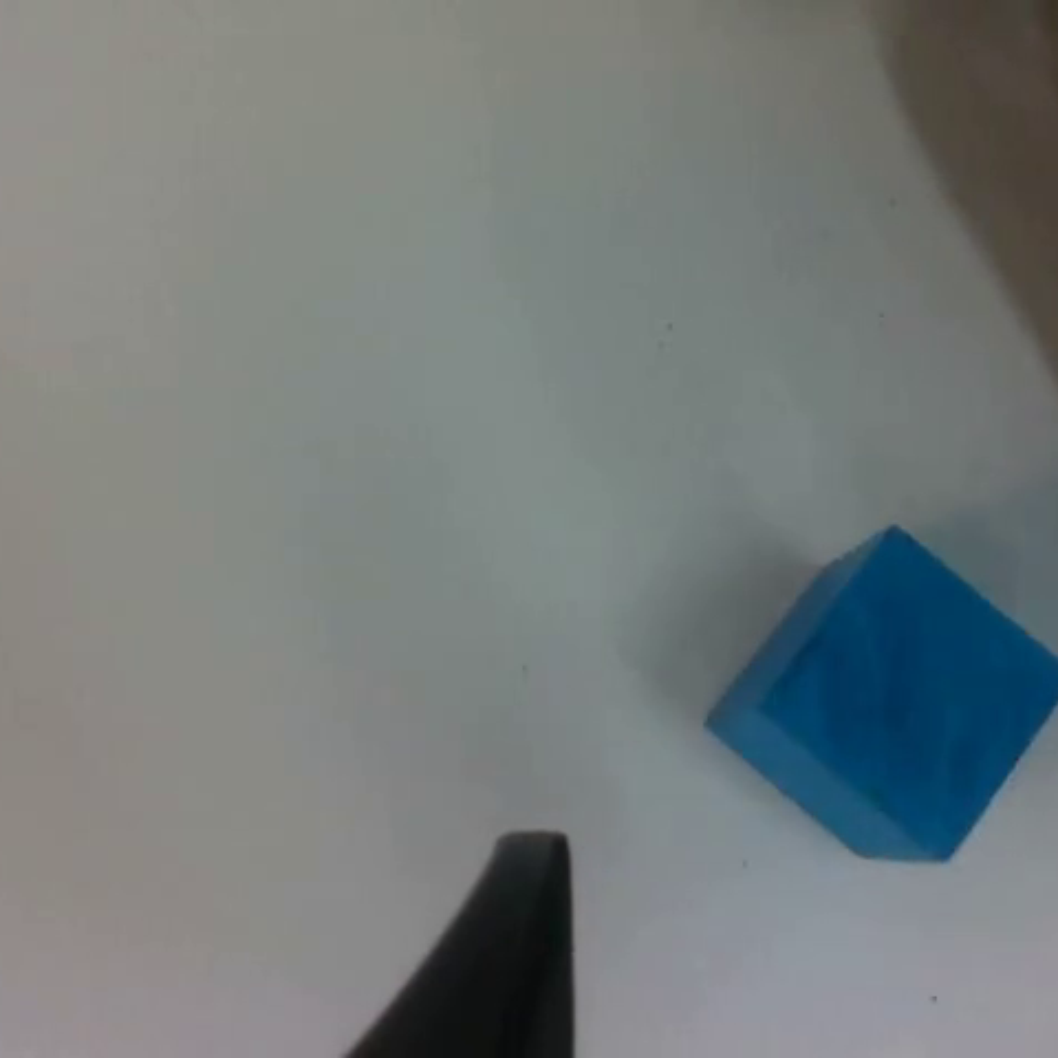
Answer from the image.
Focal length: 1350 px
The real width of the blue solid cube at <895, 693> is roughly 6.2 centimetres.
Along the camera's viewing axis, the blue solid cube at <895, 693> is 27.7 centimetres out.
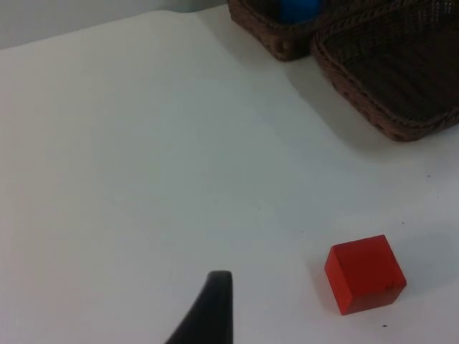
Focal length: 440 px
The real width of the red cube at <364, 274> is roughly 6.7 centimetres.
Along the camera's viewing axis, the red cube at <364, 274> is 37.5 centimetres out.
